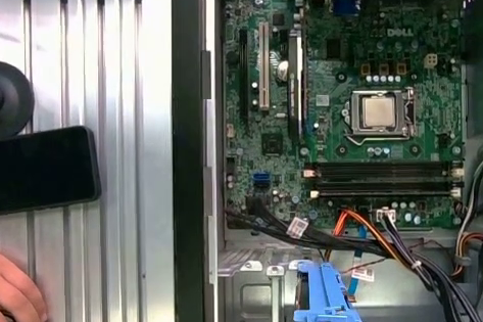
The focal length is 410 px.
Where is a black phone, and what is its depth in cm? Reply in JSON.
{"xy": [40, 171], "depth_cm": 41.8}
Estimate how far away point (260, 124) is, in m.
0.413
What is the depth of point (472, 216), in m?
0.409
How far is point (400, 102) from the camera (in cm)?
40.8
